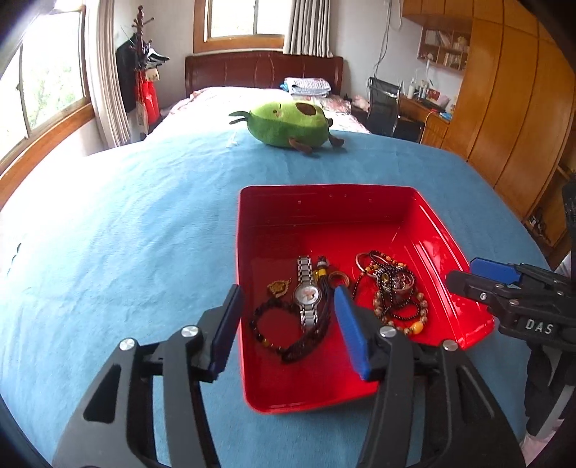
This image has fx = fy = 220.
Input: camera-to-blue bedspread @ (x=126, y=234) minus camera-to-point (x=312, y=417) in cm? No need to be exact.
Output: I'd say 12 cm.
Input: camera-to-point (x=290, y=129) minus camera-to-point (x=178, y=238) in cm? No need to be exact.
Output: I'd say 15 cm.
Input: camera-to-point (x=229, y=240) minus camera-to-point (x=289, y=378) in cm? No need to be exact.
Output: I'd say 11 cm.
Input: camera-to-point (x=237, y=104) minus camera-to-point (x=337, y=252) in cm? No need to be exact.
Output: I'd say 141 cm.
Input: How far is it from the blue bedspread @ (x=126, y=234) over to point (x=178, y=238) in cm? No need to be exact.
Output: Roughly 10 cm.
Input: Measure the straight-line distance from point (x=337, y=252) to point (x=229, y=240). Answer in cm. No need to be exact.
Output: About 14 cm apart.
